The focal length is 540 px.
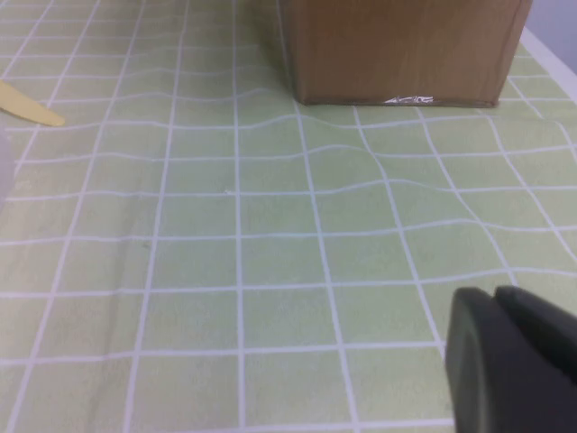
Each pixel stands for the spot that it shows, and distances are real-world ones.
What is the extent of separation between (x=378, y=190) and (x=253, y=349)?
5.67 inches

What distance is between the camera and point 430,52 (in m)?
0.404

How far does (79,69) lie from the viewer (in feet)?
1.529

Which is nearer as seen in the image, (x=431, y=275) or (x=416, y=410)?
(x=416, y=410)

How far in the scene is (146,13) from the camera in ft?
1.832

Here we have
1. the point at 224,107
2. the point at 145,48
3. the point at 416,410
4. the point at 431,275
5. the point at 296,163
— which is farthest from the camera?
the point at 145,48

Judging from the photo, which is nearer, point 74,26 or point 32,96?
point 32,96

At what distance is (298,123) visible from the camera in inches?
16.16

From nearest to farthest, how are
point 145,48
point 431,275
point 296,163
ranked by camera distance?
point 431,275 → point 296,163 → point 145,48

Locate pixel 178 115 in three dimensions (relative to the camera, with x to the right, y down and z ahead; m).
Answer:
(-0.077, -0.081, 0.414)

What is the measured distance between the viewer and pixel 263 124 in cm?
40.7

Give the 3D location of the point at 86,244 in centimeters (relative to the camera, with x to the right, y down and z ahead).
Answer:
(-11.0, 1.2, 31.0)

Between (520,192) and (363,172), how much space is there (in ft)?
0.329

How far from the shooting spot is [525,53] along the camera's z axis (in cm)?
50.3

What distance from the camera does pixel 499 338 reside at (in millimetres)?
92

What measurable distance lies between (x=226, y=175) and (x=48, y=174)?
0.378 feet

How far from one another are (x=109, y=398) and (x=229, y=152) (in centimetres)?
19.3

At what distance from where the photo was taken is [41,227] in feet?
1.049

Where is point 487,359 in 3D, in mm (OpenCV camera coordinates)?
(32, 22, 86)

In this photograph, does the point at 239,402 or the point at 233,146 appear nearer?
the point at 239,402

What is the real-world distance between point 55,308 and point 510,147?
1.034 feet

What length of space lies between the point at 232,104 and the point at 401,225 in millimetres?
178

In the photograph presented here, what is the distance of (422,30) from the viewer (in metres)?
0.392
